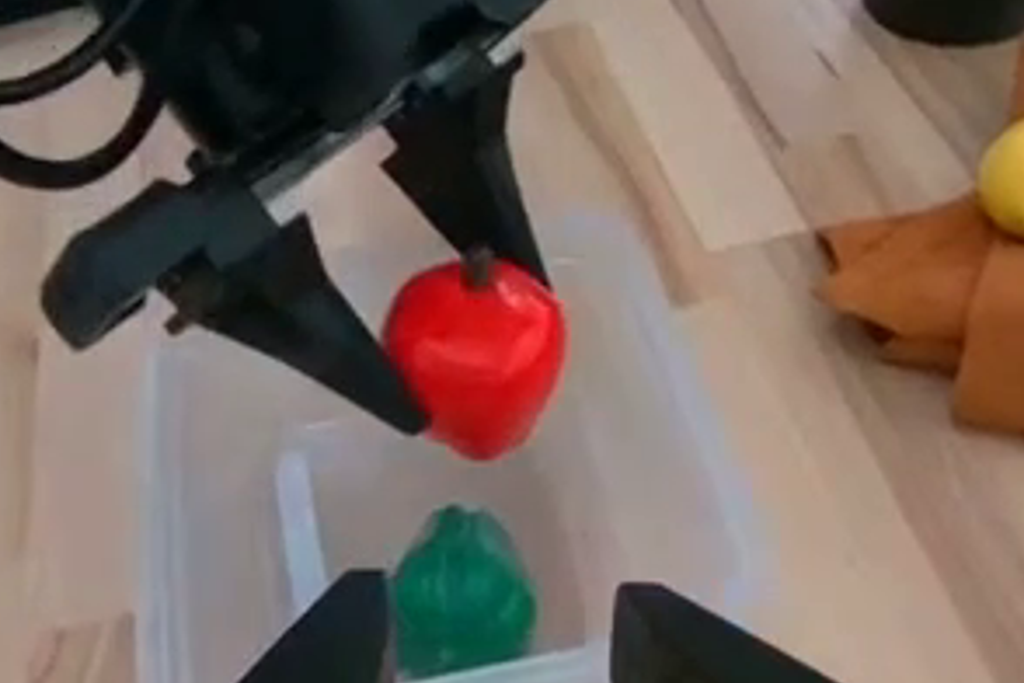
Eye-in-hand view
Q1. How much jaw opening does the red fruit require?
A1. Approx. 0.048 metres

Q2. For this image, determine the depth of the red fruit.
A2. Approx. 0.324 metres

